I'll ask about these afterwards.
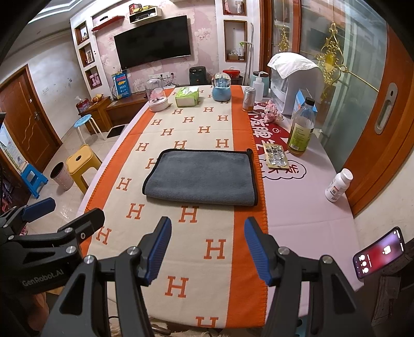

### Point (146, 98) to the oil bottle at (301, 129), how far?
2.041 m.

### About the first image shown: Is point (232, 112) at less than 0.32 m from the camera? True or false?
False.

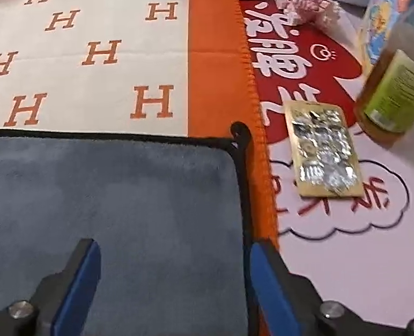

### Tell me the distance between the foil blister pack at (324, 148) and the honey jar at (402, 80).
0.106 m.

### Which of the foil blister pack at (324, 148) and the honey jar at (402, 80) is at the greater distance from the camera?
The foil blister pack.

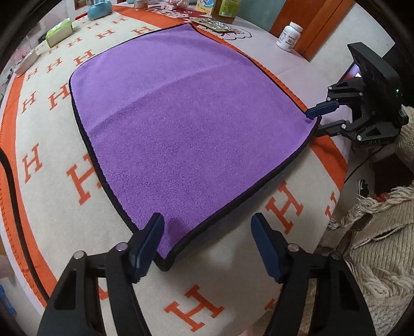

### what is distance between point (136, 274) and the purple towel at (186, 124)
0.148 m.

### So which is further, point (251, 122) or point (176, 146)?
Point (251, 122).

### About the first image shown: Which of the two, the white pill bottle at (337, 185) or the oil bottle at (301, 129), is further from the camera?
The oil bottle.

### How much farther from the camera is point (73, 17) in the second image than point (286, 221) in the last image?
0.255 m.

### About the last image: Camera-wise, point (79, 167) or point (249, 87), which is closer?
Point (79, 167).

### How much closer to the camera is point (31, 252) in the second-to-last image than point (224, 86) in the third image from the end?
0.461 m.

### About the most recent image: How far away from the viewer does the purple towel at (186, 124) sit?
0.166 m.

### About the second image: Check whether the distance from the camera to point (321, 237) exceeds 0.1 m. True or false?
True.

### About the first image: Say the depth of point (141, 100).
1.861 m.

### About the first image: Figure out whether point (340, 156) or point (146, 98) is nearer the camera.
Point (340, 156).

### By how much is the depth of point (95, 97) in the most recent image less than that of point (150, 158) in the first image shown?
0.361 m.

